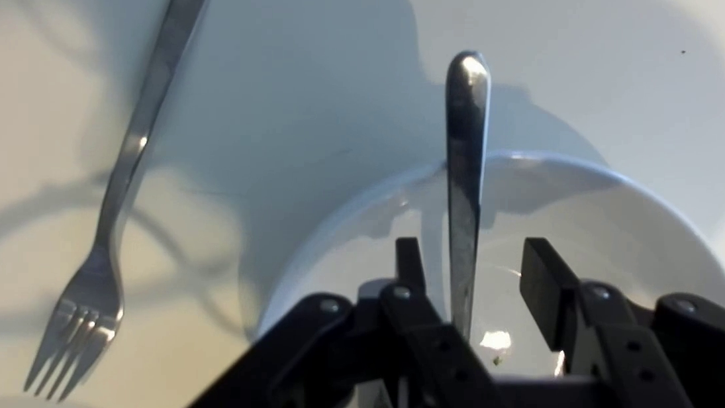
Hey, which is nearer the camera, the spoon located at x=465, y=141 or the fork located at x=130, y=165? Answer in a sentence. Of the fork located at x=130, y=165 and the spoon located at x=465, y=141, the one nearer the lens is the spoon.
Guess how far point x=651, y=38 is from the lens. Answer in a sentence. Relative to the camera, point x=651, y=38 sits at a depth of 8.1 inches.
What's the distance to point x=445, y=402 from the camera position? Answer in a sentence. The range from the camera to point x=445, y=402 is 3.1 inches.
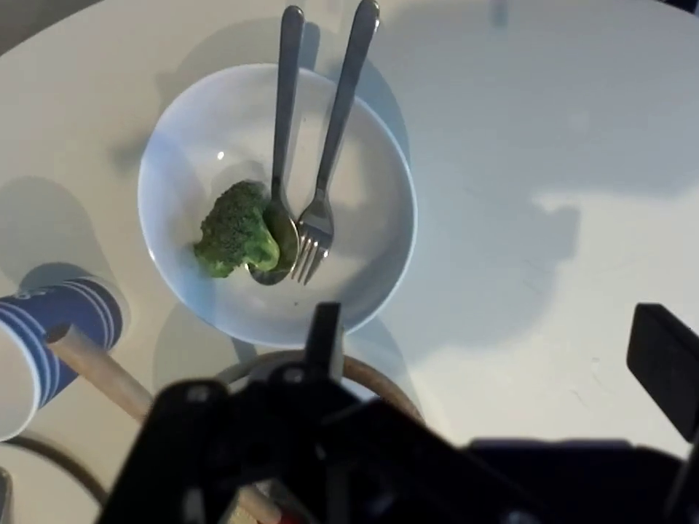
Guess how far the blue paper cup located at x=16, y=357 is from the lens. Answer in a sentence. Relative to the camera, the blue paper cup located at x=16, y=357 sits at a depth of 13.2 inches.
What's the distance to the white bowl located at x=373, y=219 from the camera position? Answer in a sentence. The range from the camera to the white bowl located at x=373, y=219 is 14.9 inches.
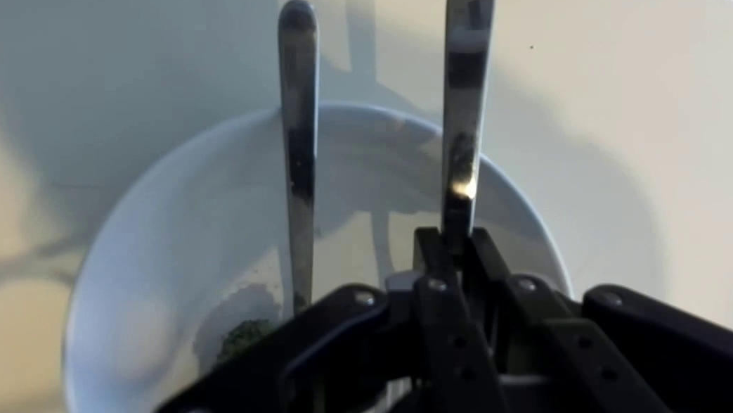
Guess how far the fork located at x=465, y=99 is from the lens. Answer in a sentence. Relative to the camera, the fork located at x=465, y=99 sits at a depth of 6.2 inches.
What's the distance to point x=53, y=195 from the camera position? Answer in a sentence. The range from the camera to point x=53, y=195 is 8.7 inches.
